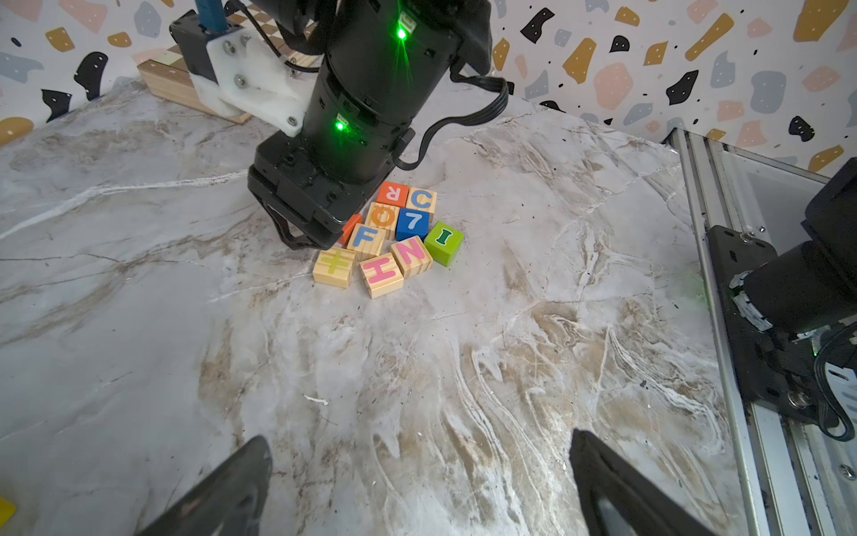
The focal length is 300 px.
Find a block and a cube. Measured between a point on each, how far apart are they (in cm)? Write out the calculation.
Block: pixel (444, 239), depth ≈ 28.1 cm
Cube: pixel (334, 265), depth ≈ 25.7 cm
Gap in the image plane ≈ 9.8 cm
Depth gap = 28.1 - 25.7 = 2.4 cm
Total distance = √(gap in the image plane² + depth gap²) = √(9.8² + 2.4²) = 10.1 cm
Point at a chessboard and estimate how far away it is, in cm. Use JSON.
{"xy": [165, 75], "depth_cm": 34.2}
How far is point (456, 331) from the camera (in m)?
0.26
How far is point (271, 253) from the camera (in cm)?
27.2
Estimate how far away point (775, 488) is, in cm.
22.3
